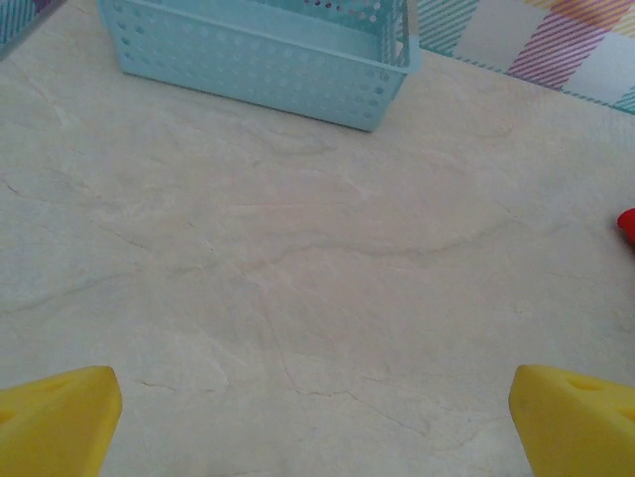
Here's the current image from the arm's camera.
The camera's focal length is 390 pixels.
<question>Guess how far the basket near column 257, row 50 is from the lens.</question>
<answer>Its depth is about 343mm.</answer>
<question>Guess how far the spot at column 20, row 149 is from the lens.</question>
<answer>Its depth is about 316mm.</answer>
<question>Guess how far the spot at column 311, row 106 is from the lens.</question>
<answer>Its depth is about 391mm.</answer>
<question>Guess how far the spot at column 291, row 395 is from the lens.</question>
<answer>Its depth is about 261mm.</answer>
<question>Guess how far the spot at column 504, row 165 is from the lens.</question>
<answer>Its depth is about 436mm.</answer>
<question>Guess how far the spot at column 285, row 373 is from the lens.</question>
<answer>Its depth is about 268mm.</answer>
